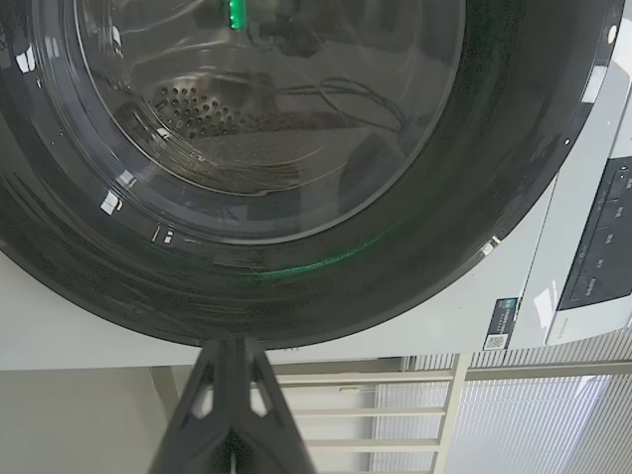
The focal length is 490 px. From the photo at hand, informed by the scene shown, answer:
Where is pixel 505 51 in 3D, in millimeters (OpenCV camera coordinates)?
(121, -119, 347)

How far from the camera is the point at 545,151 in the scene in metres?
0.361

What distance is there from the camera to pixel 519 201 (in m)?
0.381

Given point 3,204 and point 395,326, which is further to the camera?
point 395,326

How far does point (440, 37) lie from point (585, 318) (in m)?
0.329

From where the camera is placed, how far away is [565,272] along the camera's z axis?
48.1 centimetres

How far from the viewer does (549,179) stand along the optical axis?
37.6 cm

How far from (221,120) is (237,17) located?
7.6 cm

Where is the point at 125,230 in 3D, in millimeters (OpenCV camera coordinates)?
(-157, -6, 390)

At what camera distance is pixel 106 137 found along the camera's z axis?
0.397 meters

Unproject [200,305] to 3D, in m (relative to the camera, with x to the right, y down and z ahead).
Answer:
(-0.101, 0.061, 0.416)

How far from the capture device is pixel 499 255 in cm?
45.8

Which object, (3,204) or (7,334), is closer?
(3,204)

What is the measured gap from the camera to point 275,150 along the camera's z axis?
0.413 metres

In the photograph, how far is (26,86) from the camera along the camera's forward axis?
331 mm

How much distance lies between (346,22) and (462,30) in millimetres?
79

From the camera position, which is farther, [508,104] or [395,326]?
[395,326]

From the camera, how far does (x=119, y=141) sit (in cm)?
40.0

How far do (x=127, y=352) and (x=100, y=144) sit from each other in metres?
0.218

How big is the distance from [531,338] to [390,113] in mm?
280

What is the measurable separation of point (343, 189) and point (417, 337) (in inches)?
7.25
